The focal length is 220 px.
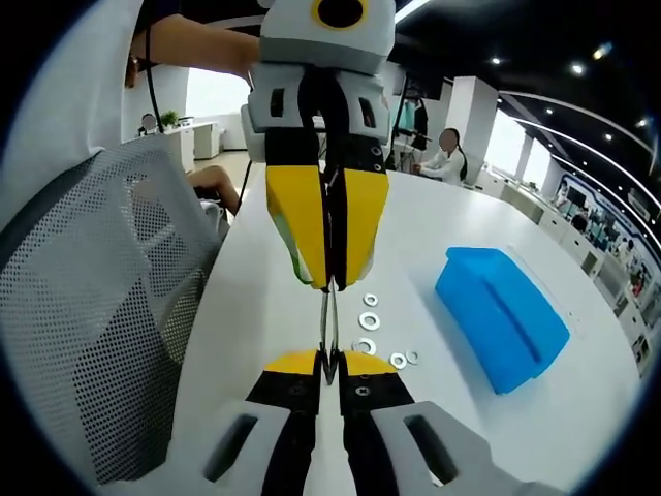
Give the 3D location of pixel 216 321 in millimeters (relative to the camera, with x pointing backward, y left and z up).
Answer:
(-162, 99, -59)

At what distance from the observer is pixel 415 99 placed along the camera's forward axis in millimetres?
1513

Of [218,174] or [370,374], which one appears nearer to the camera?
[370,374]

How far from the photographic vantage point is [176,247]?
0.191 meters

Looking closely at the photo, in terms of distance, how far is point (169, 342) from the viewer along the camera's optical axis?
14.6cm

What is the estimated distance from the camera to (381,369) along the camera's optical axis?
84 mm

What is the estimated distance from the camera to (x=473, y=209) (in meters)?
0.562

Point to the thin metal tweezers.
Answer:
[327,319]

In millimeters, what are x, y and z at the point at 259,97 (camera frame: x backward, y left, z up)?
(-84, 36, 77)

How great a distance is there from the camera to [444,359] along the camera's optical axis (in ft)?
0.529

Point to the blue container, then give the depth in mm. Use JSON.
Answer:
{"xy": [501, 315], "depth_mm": 143}

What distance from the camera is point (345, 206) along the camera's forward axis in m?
0.083

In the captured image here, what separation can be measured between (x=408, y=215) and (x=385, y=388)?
0.384 m

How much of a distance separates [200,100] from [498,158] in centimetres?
664.3

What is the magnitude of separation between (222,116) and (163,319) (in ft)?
15.733

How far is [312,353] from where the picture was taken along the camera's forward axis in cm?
9.9

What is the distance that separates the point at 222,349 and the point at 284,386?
103mm

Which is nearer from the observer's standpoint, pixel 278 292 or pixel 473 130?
pixel 278 292

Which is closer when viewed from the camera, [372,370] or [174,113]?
[372,370]
